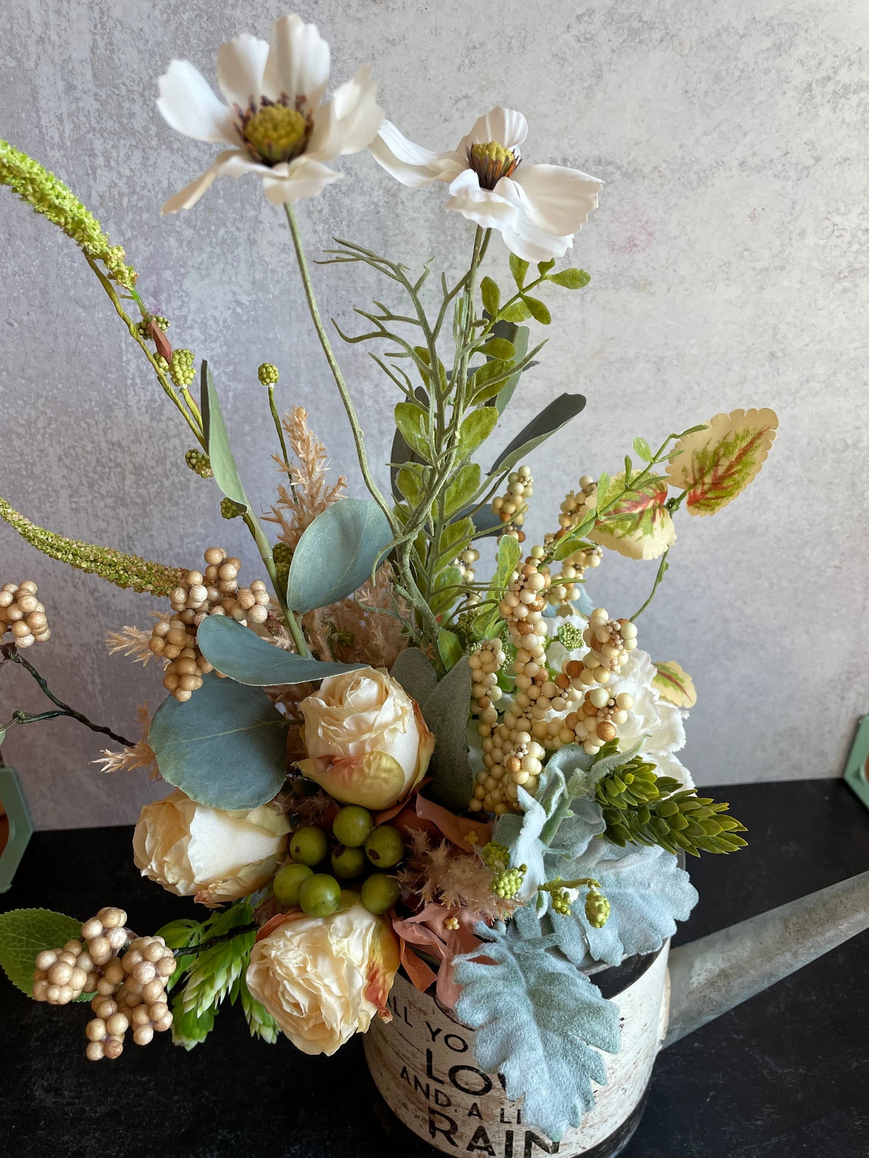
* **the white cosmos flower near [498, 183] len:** 0.075 meters
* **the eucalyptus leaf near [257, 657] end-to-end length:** 0.061 meters
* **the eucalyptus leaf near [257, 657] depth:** 0.380 meters
